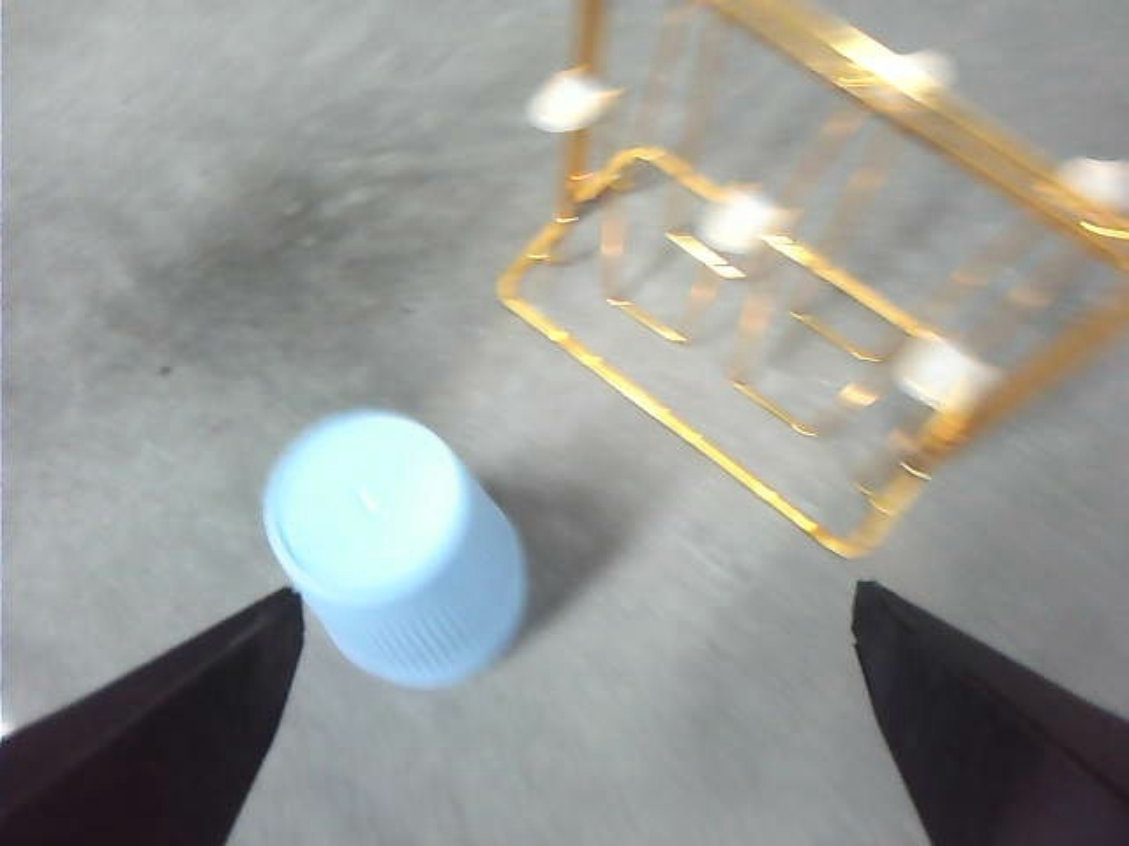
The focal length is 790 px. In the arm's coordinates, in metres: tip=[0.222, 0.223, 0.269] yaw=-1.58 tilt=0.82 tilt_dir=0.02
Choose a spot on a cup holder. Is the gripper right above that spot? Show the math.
Cup holder: at (741, 219)
Spot straight below the gripper: (589, 738)
Error right in the picture ≈ 0.053 m
Error up in the picture ≈ 0.154 m
Picture right, in the arm's axes = (cos(yaw), sin(yaw)) = (cos(-1.58), sin(-1.58)) = (-0.009, -1.000)
Picture up, in the arm's axes = (-sin(yaw), cos(yaw)) = (1.000, -0.009)
Move = error right · picture right + error up · picture up = 0.053 · (-0.009, -1.000) + 0.154 · (1.000, -0.009) = (0.154, -0.054) m
New position = tip + move = (0.222, 0.223) + (0.154, -0.054) = (0.376, 0.169) m
Length of the move = √(0.154² + (-0.054)²) = 0.163 m
Lined up (within 0.02 m)? 0.163 ≥ 0.02, so no
